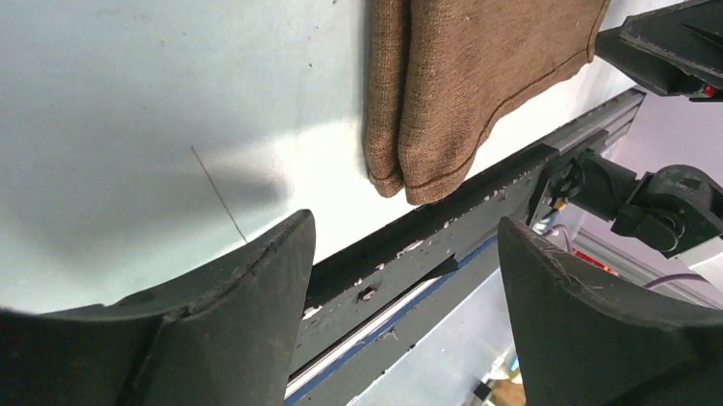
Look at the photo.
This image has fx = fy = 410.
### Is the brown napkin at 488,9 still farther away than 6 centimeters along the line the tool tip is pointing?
yes

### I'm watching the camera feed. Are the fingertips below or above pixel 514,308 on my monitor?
above

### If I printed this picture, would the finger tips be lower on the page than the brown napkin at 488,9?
yes

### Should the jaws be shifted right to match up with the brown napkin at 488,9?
yes

